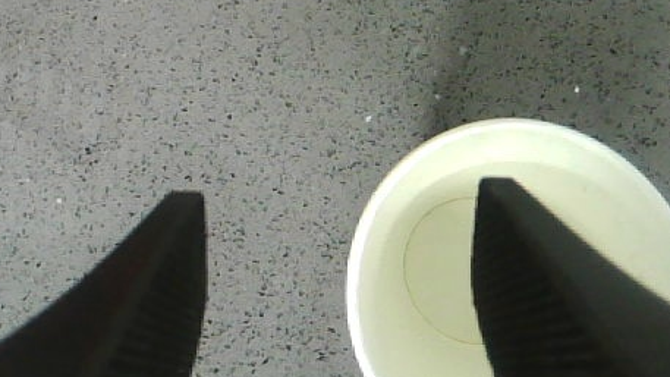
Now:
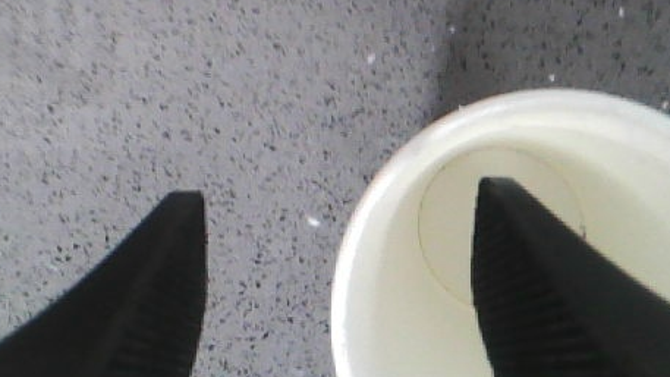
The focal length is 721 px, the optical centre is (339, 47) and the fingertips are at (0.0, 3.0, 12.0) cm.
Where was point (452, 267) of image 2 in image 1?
[432, 304]
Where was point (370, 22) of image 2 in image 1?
[368, 88]
